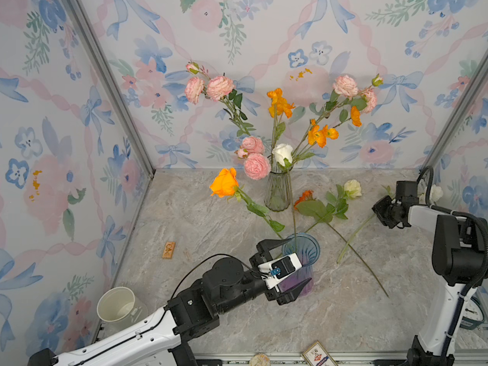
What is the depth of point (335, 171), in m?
1.245
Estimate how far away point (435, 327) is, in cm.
63.2
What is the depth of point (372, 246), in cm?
100.9
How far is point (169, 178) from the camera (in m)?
1.215
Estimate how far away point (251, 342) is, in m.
0.812
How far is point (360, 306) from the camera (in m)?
0.879
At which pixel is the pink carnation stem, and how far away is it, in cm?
(256, 166), 77.6 cm
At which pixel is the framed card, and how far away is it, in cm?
(319, 359), 76.8 cm
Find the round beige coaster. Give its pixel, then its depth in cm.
(259, 364), 77.5 cm
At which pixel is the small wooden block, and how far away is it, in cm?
(169, 250), 97.9 cm
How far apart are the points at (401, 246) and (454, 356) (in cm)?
40.9
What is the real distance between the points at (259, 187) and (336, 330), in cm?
59.5
